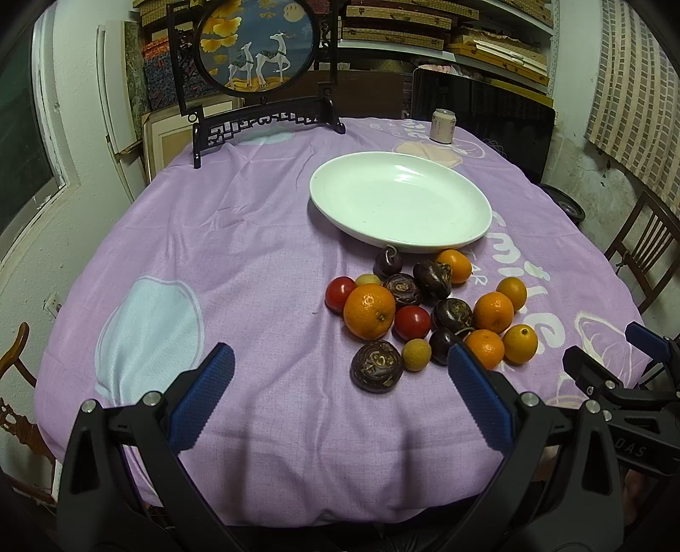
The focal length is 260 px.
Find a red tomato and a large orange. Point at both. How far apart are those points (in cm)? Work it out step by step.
Red tomato: pixel (338, 290), depth ≈ 22.3 cm
Large orange: pixel (369, 309), depth ≈ 19.5 cm
Gap in the image plane ≈ 2.6 cm
Depth gap = 22.3 − 19.5 = 2.8 cm
Distance = √(gap in the image plane² + depth gap²) = √(2.6² + 2.8²) = 3.8 cm
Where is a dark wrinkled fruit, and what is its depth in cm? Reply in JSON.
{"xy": [376, 370], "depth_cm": 17.5}
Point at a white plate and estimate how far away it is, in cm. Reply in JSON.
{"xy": [407, 202], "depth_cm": 36.0}
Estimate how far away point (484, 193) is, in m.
0.40
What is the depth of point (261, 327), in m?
0.22
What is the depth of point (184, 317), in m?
0.21
